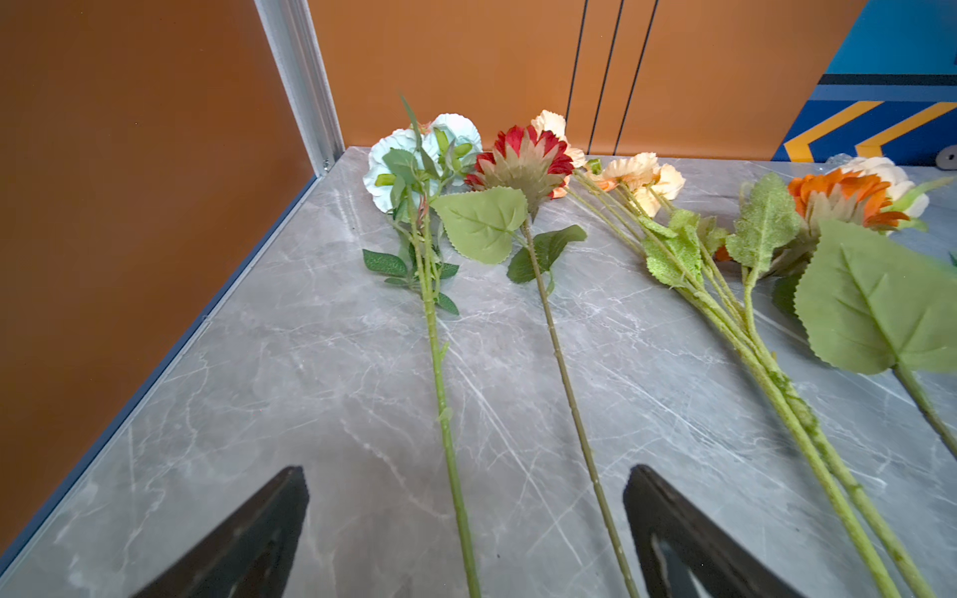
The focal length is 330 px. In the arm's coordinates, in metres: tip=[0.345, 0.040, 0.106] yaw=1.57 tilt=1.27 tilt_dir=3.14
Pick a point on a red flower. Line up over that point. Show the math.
Red flower: pixel (526, 163)
Where the gripper would land: (471, 555)
Offset right in the picture ≈ 0.050 m
Offset up in the picture ≈ 0.244 m
Picture right, in the arm's axes = (cos(yaw), sin(yaw)) = (cos(1.57), sin(1.57)) = (0.001, 1.000)
Picture up, in the arm's axes = (-sin(yaw), cos(yaw)) = (-1.000, 0.001)
Move = offset right × picture right + offset up × picture up = 0.050 × (0.001, 1.000) + 0.244 × (-1.000, 0.001) = (-0.244, 0.050) m
Target = tip + move = (0.345, 0.040) + (-0.244, 0.050) = (0.101, 0.090) m
Distance to move = √((-0.244)² + 0.050²) = 0.249 m
Lined up already (within 0.02 m)? 0.249 ≥ 0.02, so no
